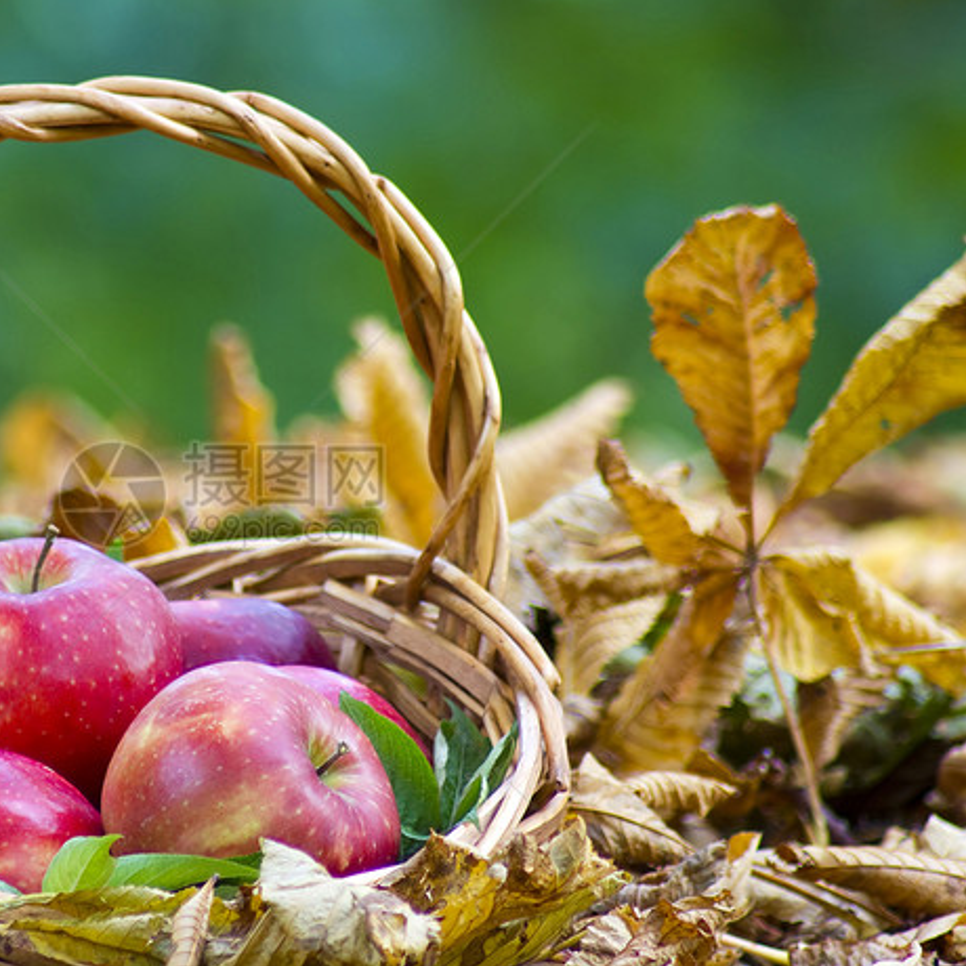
- What's the grasp width for the dry brown leaf at <736, 330>? Measure in centimetres. Digits only.
= 4.6
- Between the shiny red apple at <250, 773> and the dry brown leaf at <736, 330>, which is at greater depth?
= dry brown leaf
- How long is it, the dry brown leaf at <736, 330>? Measure in centimetres. Digits only.
= 8.7
- How long would the shiny red apple at <250, 773> be if I held it up to a ruler? Measure in centimetres. Digits only.
= 7.1
